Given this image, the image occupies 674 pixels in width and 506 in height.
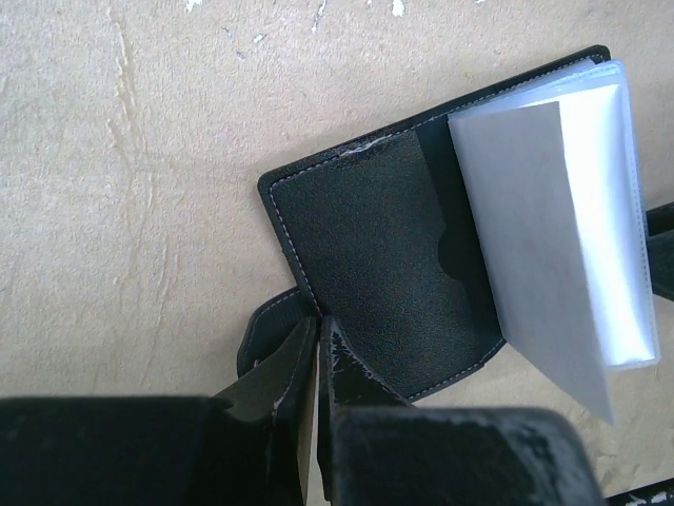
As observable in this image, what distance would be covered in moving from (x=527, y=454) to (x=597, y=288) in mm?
100

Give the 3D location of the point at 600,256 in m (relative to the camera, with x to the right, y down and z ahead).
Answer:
(0.070, 0.000, 0.109)

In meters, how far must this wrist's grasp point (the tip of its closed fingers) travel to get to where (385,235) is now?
0.042

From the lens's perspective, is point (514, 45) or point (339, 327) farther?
point (514, 45)

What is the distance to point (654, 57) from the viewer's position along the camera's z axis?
189 mm

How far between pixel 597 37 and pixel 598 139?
0.368 feet

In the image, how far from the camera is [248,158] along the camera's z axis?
5.51 inches

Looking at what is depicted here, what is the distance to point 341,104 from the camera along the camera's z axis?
0.147 m

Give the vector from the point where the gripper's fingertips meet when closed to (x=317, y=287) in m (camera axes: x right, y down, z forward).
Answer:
(-0.001, -0.014, 0.002)

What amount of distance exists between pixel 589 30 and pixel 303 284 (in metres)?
0.165

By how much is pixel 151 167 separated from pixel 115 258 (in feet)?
0.104

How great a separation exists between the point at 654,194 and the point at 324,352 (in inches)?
7.60

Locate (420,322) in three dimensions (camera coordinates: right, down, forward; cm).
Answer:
(3.2, 2.6, 16.5)

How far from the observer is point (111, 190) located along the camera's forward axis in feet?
0.422

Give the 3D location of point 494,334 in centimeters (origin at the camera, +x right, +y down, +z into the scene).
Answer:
(6.6, 3.4, 17.7)

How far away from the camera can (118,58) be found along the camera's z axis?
0.409ft

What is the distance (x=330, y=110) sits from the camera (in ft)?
0.481

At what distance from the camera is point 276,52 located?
5.45 inches

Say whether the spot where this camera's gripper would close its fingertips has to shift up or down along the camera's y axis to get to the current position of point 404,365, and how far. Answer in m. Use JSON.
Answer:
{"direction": "down", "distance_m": 0.019}

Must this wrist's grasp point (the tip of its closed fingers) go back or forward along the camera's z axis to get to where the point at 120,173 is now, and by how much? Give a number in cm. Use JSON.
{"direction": "back", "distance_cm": 1.9}

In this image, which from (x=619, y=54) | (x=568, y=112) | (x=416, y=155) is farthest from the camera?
(x=619, y=54)

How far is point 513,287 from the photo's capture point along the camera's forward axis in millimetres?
153

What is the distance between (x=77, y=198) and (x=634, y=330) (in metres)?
0.169

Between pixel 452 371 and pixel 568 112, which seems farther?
pixel 452 371

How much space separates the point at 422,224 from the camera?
15.9cm

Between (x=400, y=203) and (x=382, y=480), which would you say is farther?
(x=400, y=203)

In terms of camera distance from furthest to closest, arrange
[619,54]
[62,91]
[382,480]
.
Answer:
[619,54] → [62,91] → [382,480]
